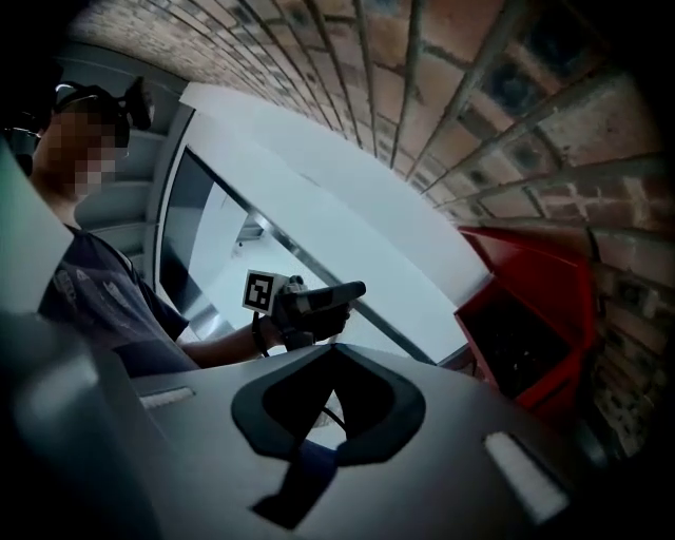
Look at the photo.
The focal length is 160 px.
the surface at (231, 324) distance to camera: 2155 mm.
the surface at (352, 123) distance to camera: 314 mm.
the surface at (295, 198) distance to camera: 739 mm.
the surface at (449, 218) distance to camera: 402 mm.
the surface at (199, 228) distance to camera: 1635 mm.
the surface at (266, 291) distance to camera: 224 mm.
